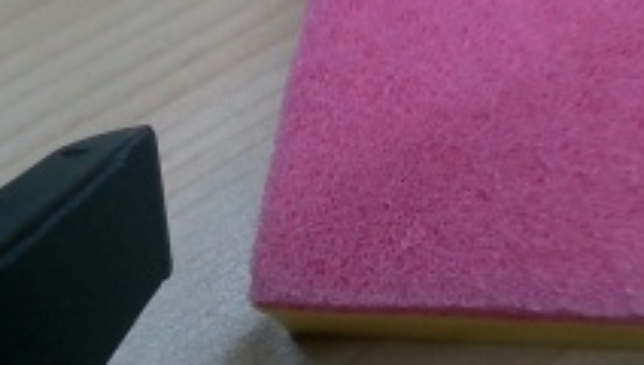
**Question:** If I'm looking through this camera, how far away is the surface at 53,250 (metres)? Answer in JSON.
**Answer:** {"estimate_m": 0.070}

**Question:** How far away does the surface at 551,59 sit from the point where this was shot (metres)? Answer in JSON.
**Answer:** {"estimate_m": 0.100}

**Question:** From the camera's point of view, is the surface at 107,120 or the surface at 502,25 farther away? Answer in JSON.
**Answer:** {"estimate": "surface at 107,120"}

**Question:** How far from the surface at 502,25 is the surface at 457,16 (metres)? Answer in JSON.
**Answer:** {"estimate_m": 0.008}

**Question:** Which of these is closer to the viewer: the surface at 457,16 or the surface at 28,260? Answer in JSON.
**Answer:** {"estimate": "surface at 28,260"}

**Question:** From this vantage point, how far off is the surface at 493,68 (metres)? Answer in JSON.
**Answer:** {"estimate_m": 0.101}

